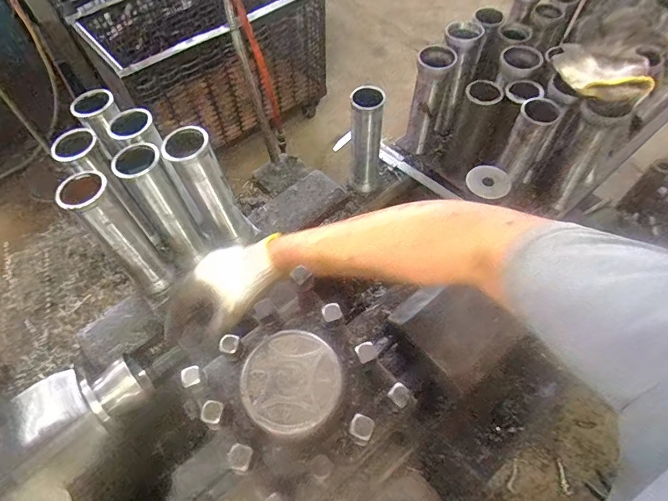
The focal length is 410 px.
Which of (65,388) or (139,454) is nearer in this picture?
(65,388)

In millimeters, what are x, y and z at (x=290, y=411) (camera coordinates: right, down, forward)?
(-34, 125, 317)

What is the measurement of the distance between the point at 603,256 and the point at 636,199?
0.97 metres

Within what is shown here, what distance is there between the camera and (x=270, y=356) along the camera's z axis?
1.114 feet

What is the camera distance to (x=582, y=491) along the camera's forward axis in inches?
47.29

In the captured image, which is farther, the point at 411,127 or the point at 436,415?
the point at 411,127

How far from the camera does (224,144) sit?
164.5cm

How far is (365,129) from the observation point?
63.0 cm

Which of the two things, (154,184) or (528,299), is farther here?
(154,184)

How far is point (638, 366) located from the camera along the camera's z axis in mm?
247

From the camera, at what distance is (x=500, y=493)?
1.21 meters

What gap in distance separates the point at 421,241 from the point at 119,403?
1.088 ft

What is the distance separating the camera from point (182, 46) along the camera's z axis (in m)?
1.39

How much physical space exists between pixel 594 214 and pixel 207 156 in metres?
1.02

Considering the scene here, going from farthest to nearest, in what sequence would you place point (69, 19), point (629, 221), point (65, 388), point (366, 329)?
point (69, 19) → point (629, 221) → point (366, 329) → point (65, 388)

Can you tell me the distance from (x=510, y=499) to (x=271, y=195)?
3.688 feet

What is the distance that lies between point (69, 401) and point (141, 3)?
5.964 feet

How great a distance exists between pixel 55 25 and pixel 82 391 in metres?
1.83

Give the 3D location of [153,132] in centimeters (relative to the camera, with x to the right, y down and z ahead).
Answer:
(-21.3, -13.9, 47.0)

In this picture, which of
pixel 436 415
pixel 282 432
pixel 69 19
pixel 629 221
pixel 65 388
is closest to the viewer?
pixel 282 432

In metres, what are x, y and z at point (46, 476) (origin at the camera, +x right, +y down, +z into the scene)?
(-0.261, 0.204, 0.358)

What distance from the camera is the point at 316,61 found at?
172.2 centimetres

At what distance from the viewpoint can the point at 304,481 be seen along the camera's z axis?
32.9cm
